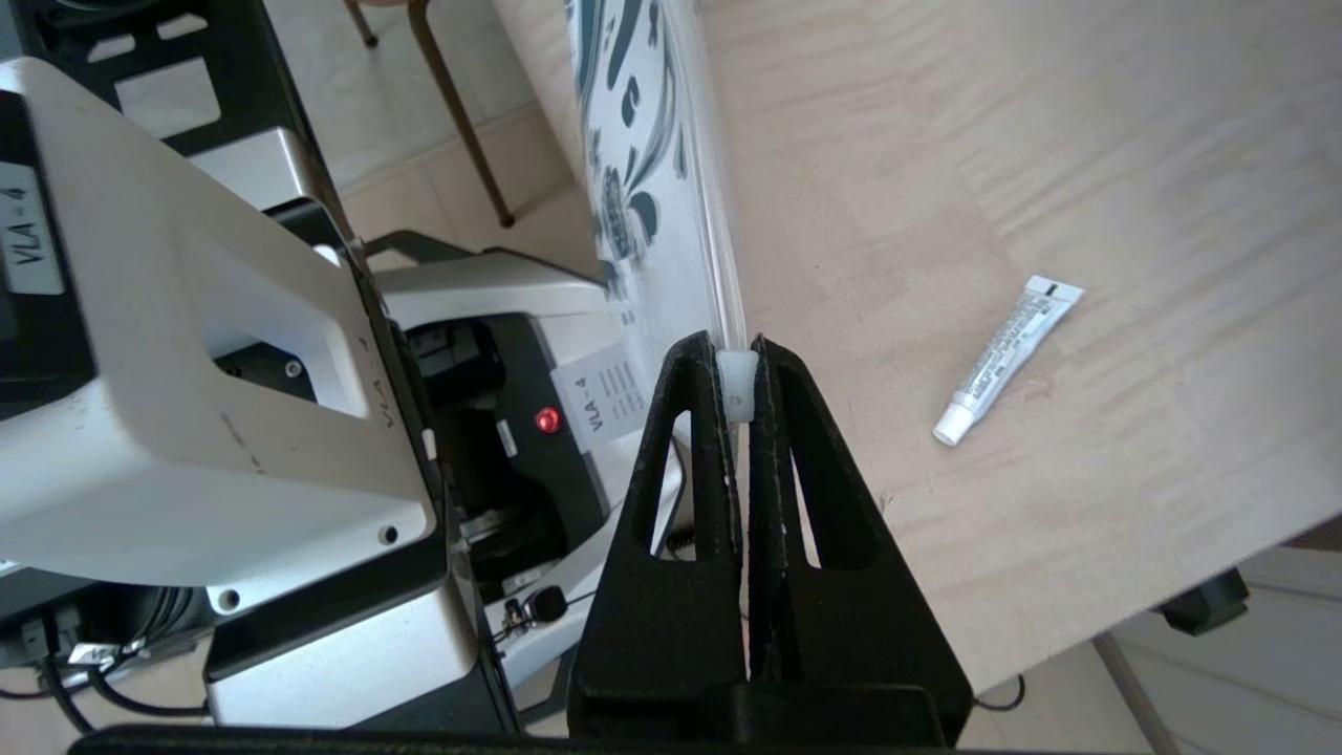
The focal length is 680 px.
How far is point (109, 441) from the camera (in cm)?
18.3
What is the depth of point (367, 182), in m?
1.125
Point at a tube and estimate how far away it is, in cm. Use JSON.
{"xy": [1051, 297], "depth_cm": 24.6}
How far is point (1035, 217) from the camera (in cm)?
26.0
